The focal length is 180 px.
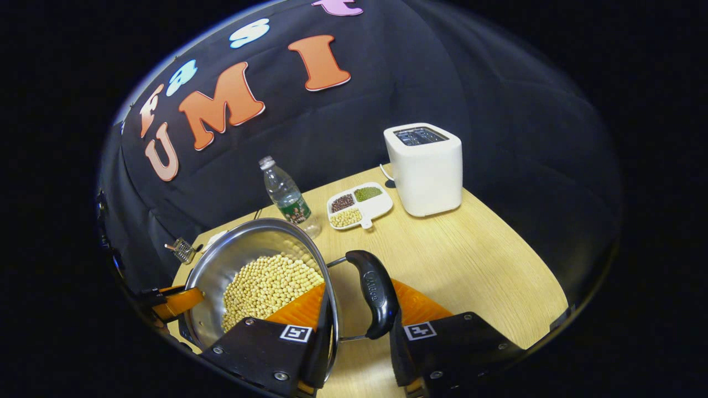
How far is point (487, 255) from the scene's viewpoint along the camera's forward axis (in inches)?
8.22

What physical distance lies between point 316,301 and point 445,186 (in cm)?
27.5

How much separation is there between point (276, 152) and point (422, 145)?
51.4 cm

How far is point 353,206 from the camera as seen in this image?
41.4 centimetres

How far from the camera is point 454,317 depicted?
0.206 feet

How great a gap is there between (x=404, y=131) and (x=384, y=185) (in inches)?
7.02

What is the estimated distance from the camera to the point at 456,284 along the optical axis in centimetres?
19.5

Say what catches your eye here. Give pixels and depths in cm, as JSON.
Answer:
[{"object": "white toaster", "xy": [426, 166], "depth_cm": 25.9}, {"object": "pot", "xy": [233, 255], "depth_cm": 21.5}]

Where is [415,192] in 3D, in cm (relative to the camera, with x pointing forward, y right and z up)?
(29.4, 10.5, 2.2)

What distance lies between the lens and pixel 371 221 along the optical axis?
14.68 inches

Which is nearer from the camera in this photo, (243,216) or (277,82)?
(277,82)

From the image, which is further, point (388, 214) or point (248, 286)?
point (388, 214)

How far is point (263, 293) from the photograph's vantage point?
0.593ft

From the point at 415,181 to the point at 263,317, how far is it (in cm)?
31.9

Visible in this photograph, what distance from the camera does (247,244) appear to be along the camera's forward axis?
0.220 metres

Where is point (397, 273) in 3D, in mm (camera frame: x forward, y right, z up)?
(249, 67, -124)

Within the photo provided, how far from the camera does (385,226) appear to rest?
13.68 inches

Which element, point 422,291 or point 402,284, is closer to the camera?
point 402,284
